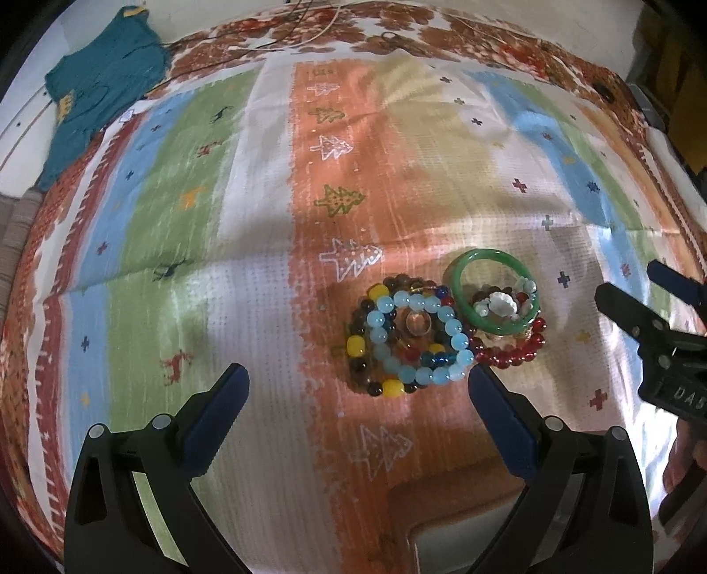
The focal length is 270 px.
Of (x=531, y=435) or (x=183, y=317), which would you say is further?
(x=183, y=317)

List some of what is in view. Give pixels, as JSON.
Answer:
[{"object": "teal garment", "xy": [97, 93]}, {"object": "metal box", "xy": [446, 552]}, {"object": "red bead bracelet", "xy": [515, 353]}, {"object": "dark multicolour bead bracelet", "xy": [356, 347]}, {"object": "light blue bead bracelet", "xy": [446, 327]}, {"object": "green bangle", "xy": [464, 274]}]

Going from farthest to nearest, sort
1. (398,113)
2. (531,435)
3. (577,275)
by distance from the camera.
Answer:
1. (398,113)
2. (577,275)
3. (531,435)

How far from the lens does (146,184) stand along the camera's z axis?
0.23m

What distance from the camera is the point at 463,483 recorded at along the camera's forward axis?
0.450 feet

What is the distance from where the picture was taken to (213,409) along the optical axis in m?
0.08

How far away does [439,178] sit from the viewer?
8.97 inches

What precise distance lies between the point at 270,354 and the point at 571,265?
266 millimetres

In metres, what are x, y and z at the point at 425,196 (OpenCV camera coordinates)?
(0.057, -0.081, 0.217)

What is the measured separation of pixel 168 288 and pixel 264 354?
0.10 metres

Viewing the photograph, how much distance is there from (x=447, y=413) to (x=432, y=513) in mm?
72

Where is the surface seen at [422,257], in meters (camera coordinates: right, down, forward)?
(0.047, -0.025, 0.193)

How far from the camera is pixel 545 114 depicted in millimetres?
317

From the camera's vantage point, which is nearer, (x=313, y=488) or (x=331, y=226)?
(x=313, y=488)

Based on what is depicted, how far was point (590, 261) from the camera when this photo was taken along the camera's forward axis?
0.19m

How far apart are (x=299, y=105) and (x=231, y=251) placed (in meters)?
0.21

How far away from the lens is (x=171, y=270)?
0.586ft

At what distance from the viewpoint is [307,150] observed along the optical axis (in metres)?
0.24
